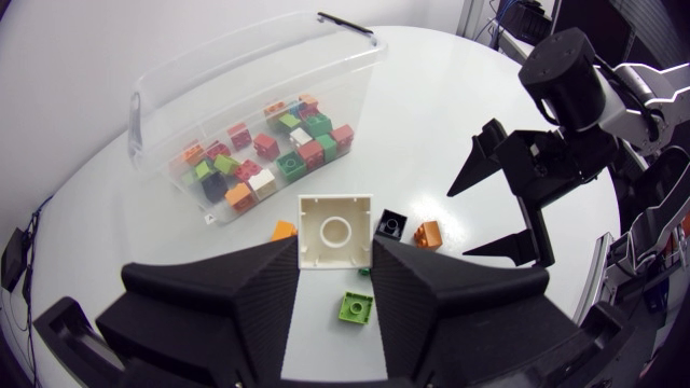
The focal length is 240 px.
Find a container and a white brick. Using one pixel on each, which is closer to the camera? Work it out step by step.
Container: at (217, 80), depth ~ 30.4 cm
White brick: at (335, 229), depth ~ 10.7 cm
Comparison: 10.7 < 30.4
Closer: white brick
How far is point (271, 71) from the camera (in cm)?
34.8
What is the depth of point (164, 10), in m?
0.34
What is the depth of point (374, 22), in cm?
74.2
